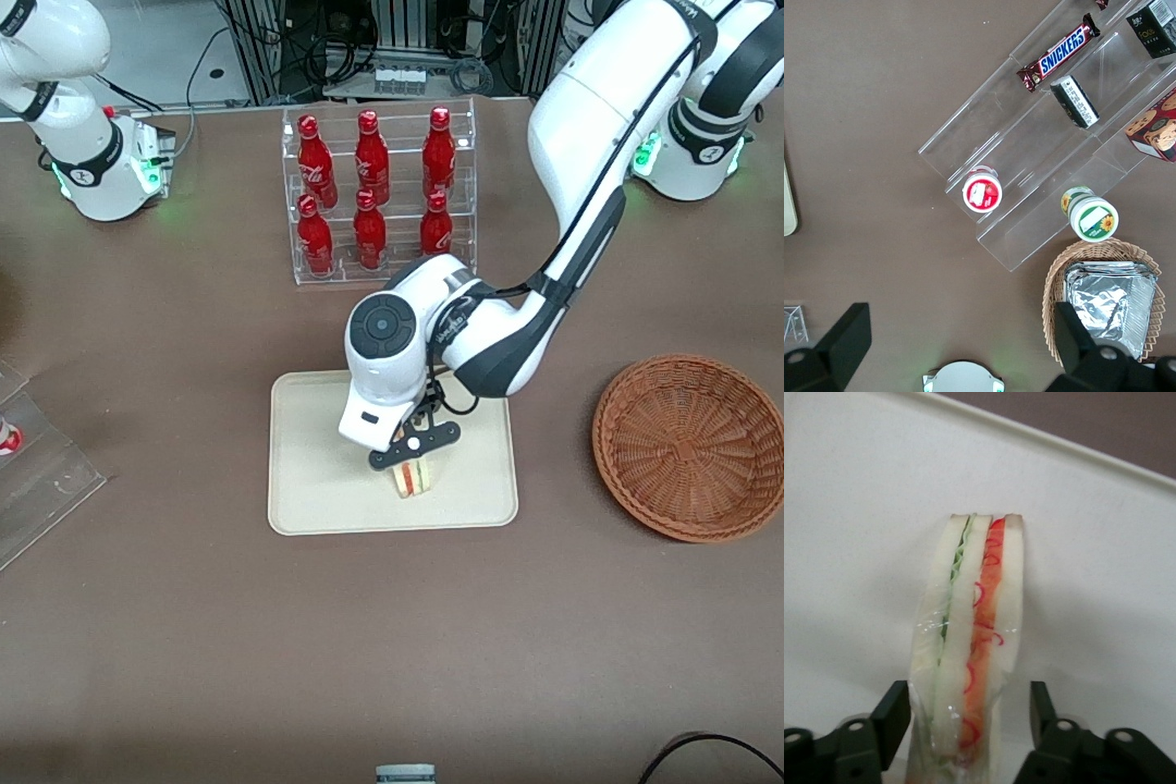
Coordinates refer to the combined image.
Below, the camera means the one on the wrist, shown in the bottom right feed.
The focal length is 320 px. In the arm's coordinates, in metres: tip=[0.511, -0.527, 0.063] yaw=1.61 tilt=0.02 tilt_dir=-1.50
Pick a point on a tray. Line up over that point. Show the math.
Tray: pixel (1124, 596)
Where the gripper would land: (971, 693)
Error right in the image ≈ 0.099 m
Error up in the image ≈ 0.039 m
Image right, in the arm's axes = (cos(yaw), sin(yaw)) = (cos(1.61), sin(1.61)) = (-0.039, 0.999)
Image up, in the arm's axes = (-sin(yaw), cos(yaw)) = (-0.999, -0.039)
Move = error right · image right + error up · image up = 0.099 · (-0.039, 0.999) + 0.039 · (-0.999, -0.039) = (-0.043, 0.097) m
Goal = tip + move = (0.511, -0.527) + (-0.043, 0.097) = (0.468, -0.430) m
Length of the move = √((-0.043)² + 0.097²) = 0.106 m
Lined up already (within 0.02 m)? 0.106 ≥ 0.02, so no
